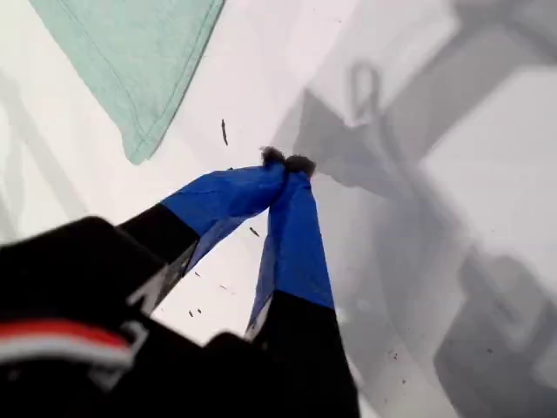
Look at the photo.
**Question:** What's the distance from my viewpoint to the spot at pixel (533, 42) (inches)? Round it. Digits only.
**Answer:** 4

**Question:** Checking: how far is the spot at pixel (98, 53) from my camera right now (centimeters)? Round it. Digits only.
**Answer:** 20

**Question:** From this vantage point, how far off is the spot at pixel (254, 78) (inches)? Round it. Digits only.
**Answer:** 6

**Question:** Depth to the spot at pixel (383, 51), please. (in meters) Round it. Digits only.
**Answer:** 0.12

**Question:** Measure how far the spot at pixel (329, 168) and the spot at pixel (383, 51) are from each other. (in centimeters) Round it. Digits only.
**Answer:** 4

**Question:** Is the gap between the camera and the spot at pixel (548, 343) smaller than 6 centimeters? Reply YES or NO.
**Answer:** NO

